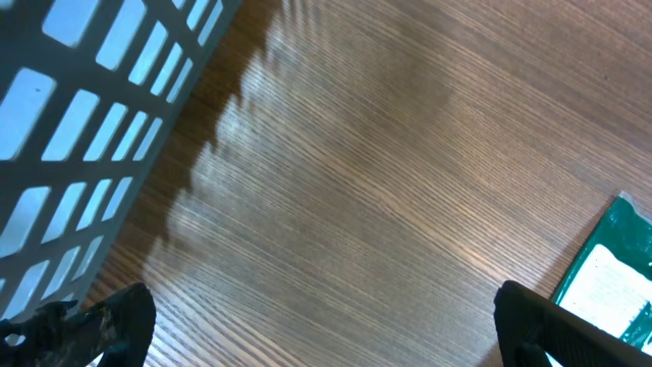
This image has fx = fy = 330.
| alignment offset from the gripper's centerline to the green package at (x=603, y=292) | right: 20.0 cm / down: 10.1 cm |
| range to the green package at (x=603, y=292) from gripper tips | 24.8 cm |
